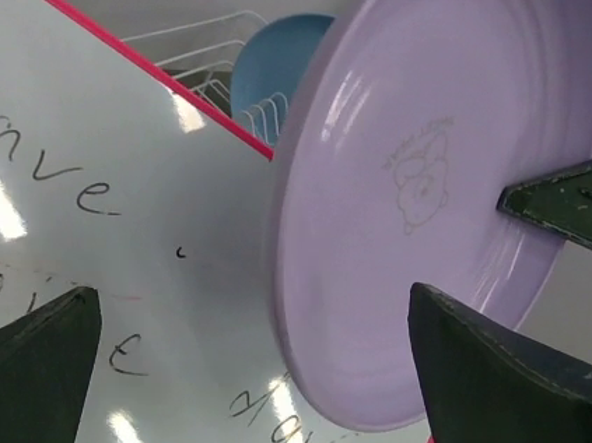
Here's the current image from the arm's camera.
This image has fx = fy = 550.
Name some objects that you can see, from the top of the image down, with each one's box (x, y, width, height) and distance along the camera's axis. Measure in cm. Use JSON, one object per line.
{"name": "white dish rack", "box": [122, 11, 168, 136], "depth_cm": 68.5}
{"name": "blue plate", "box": [230, 13, 104, 131], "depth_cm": 62.4}

